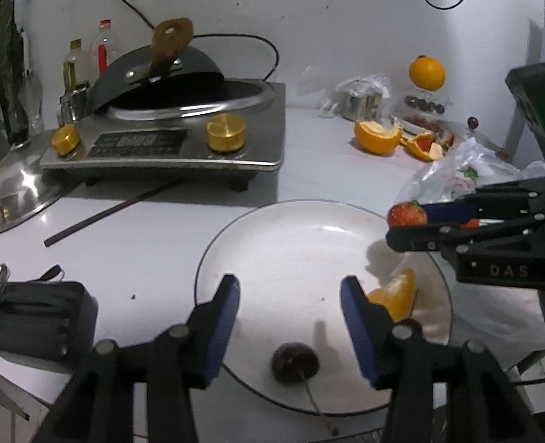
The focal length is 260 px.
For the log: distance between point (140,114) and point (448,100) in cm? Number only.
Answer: 67
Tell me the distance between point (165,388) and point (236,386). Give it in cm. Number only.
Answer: 10
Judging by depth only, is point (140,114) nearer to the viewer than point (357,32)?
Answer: Yep
